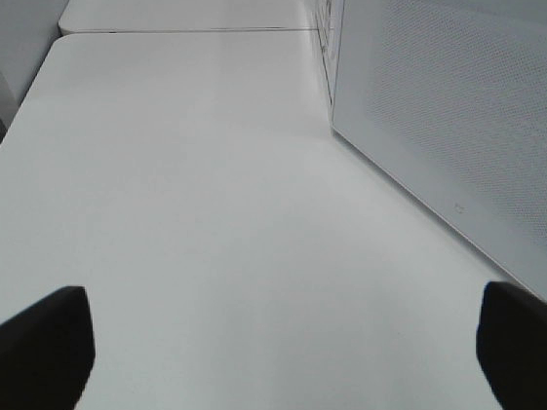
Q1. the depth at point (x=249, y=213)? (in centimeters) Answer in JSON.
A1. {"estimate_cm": 45.5}

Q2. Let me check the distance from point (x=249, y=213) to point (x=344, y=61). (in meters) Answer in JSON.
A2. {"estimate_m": 0.175}

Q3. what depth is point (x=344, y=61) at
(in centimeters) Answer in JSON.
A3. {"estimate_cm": 46.6}

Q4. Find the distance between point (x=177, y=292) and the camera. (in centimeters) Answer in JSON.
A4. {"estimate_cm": 40.0}

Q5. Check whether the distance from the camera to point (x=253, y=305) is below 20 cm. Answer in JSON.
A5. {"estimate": false}

